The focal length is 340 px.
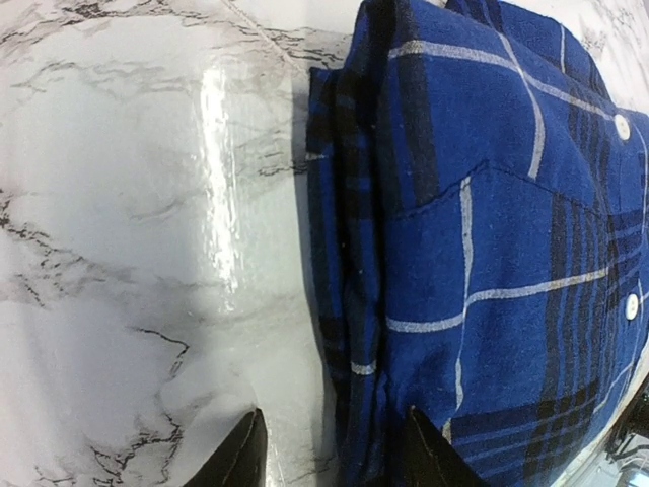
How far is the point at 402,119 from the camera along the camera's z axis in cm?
7.2

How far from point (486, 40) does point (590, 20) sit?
0.240m

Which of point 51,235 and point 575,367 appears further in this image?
point 575,367

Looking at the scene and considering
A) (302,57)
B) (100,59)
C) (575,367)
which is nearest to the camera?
(100,59)

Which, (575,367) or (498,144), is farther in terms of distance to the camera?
(575,367)

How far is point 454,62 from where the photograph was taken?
0.072 metres

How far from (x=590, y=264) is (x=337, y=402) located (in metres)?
0.110

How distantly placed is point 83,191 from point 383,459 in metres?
0.117

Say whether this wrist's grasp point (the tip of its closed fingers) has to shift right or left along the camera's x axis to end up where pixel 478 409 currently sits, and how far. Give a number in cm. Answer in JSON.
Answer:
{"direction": "right", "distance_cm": 5.0}

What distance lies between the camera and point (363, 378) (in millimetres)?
90

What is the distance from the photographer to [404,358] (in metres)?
0.087

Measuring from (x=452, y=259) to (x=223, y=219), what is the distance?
0.059m

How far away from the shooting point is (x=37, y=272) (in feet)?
0.215

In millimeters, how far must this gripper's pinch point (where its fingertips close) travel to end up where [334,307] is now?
37

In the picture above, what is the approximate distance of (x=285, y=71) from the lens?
0.089 meters

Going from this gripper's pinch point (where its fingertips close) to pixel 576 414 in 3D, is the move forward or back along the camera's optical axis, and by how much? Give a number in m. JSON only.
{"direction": "forward", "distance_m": 0.024}

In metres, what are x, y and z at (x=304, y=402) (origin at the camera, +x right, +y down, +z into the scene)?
(-0.008, 0.048, 0.101)

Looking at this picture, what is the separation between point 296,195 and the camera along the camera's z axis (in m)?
0.094

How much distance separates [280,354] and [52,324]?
66 millimetres

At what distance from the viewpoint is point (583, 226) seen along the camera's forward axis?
10.4 cm

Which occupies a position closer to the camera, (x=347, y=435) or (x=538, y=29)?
(x=347, y=435)

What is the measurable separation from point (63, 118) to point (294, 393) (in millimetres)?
103

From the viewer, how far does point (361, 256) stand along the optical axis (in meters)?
0.085

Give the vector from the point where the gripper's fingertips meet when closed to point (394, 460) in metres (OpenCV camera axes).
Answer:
(0.019, 0.013, 0.001)

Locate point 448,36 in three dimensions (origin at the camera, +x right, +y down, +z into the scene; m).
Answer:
(0.029, -0.053, 0.071)

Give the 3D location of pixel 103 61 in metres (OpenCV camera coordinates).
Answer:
(-0.060, -0.050, 0.067)

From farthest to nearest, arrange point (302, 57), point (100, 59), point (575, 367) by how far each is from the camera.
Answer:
point (575, 367) → point (302, 57) → point (100, 59)
